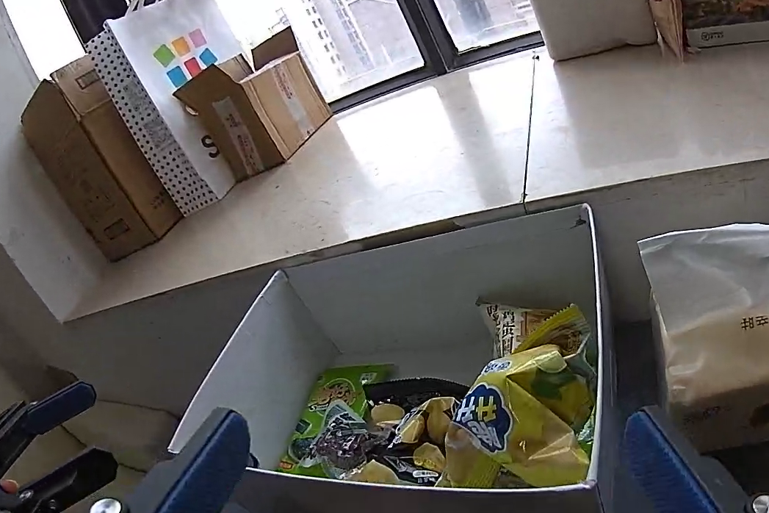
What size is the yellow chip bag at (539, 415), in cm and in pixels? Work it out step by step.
Real size ≈ 5.6 cm
Edge pixels: (503, 466), (573, 369)
Apparent size = √((573 − 503)² + (466 − 369)²) = 120 px
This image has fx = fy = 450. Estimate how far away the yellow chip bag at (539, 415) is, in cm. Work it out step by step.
Depth = focal length × real size ÷ apparent size = 450 × 5.6 ÷ 120 = 21.0 cm
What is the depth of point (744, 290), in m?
0.209
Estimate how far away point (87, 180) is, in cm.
66.0
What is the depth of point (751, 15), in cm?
38.6
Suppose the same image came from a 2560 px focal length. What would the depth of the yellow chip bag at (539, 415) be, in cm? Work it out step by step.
Depth = focal length × real size ÷ apparent size = 2560 × 5.6 ÷ 120 = 119.5 cm
